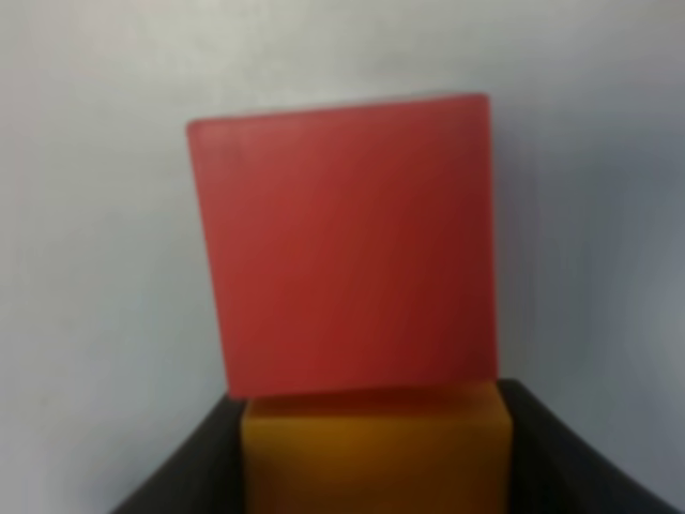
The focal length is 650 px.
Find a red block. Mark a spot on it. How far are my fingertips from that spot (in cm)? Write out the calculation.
Where the fingertips would meet: at (358, 420), depth ≈ 12.0 cm
Red block: at (348, 216), depth ≈ 9.0 cm
Ahead = object depth - fingertip depth = 9.0 - 12.0 = -3.0 cm
Right of the fingertips ≈ -0.2 cm
Down from the fingertips ≈ -3.6 cm
Straight-line distance = √(ahead² + right² + down²) = √((-3.0)² + (-0.2)² + (-3.6)²) = 4.7 cm
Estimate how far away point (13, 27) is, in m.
0.119
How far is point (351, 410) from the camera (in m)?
0.100
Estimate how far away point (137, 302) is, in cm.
13.1
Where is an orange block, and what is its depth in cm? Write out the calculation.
Position in the image: (398, 450)
Edges: (243, 448), (510, 448)
Size in the image = 510 - 243 = 267 px
Real size ≈ 4.1 cm
Depth = focal length × real size / size in the image = 650 × 4.1 / 267 = 10.0 cm
